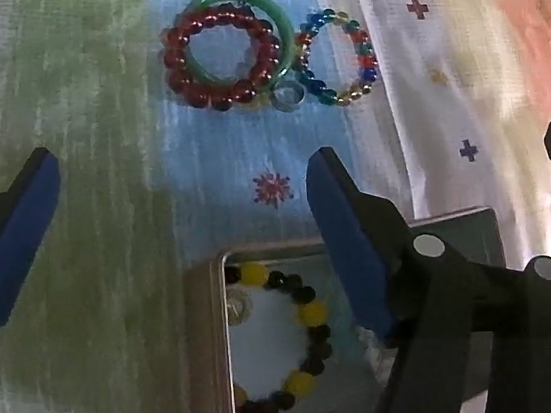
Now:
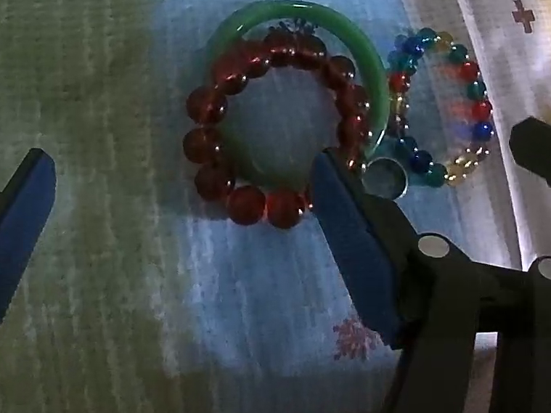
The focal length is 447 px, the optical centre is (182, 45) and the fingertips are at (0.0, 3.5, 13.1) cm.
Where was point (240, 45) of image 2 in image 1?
[201, 10]
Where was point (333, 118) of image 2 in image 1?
[255, 54]
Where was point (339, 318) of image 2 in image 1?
[257, 173]
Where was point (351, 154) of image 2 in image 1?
[263, 74]
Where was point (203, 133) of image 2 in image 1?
[175, 53]
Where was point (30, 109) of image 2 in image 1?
[77, 40]
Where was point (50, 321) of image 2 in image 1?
[77, 151]
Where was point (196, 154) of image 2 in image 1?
[170, 64]
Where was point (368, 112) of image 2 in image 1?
[279, 52]
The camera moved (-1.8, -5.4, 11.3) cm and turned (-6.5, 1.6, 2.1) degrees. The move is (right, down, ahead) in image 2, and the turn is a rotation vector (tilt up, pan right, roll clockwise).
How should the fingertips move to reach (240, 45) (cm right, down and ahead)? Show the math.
Same point in image 1: (201, 10)
Lens distortion: small
Without the rotation = (201, 10) rotated by (6.5, -1.6, -2.1) degrees = (186, -42)
Disparity in y = -42 - 45 = -87 px
Pixels from centre = -42 - 45 = -87 px
Depth = (focal length * move down - pixels from centre * move ahead) / disparity = (447 * (-5.4) - (-87) * 11.3) / (-87) = (-2413.8 - (-983.1)) / (-87) = -1430.7 / (-87) = 16.4 cm
Right of the camera = (x - centre x) * depth / focal length = (240 - 182) * 16.4 / 447 = 2.1 cm
Down from the camera = (y - centre y) * depth / focal length = (45 - 45) * 16.4 / 447 = 0.0 cm
From the fingertips = (right, down, depth) - fingertips = (2.1, 0.0, 16.4) - (0.0, 3.5, 13.1) = (2.1, -3.5, 3.3) cm
Between the fingers? no
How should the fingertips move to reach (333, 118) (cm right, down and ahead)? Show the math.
Same point in image 1: (255, 54)
Lens distortion: small
Without the rotation = (255, 54) rotated by (6.5, -1.6, -2.1) degrees = (242, 1)
Disparity in y = 1 - 118 = -117 px
Pixels from centre = 1 - 45 = -44 px
Depth = (focal length * move down - pixels from centre * move ahead) / disparity = (447 * (-5.4) - (-44) * 11.3) / (-117) = (-2413.8 - (-497.2)) / (-117) = -1916.6 / (-117) = 16.4 cm
Right of the camera: about 5.8 cm
Down from the camera: about 2.8 cm
From the fingertips = (right, down, depth) - fingertips = (5.8, 2.8, 16.4) - (0.0, 3.5, 13.1) = (5.8, -0.7, 3.3) cm
Between the fingers? no
